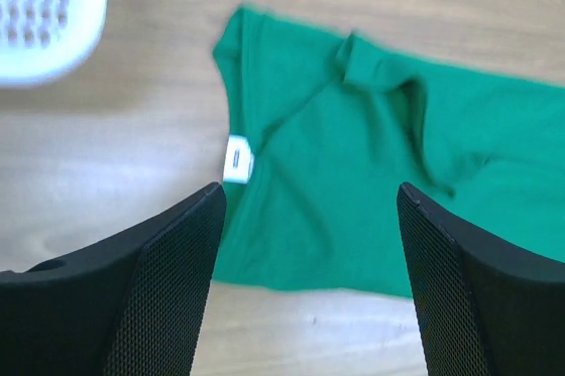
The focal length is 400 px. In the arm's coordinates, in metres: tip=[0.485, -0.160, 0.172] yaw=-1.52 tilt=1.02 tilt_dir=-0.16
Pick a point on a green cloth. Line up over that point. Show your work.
Green cloth: pixel (344, 117)
Where the gripper would land: (253, 189)
Gap right in the picture ≈ 0.074 m
Gap up in the picture ≈ 0.058 m
Picture right, in the arm's axes = (cos(yaw), sin(yaw)) = (cos(-1.52), sin(-1.52)) = (0.051, -0.999)
Picture up, in the arm's axes = (-sin(yaw), cos(yaw)) = (0.999, 0.051)
Move = gap right · picture right + gap up · picture up = 0.074 · (0.051, -0.999) + 0.058 · (0.999, 0.051) = (0.062, -0.071) m
Target = tip + move = (0.485, -0.160) + (0.062, -0.071) = (0.547, -0.231) m
Distance to move = √(0.062² + (-0.071)²) = 0.094 m
Lined up before moving (within 0.02 m)? 0.094 ≥ 0.02, so no
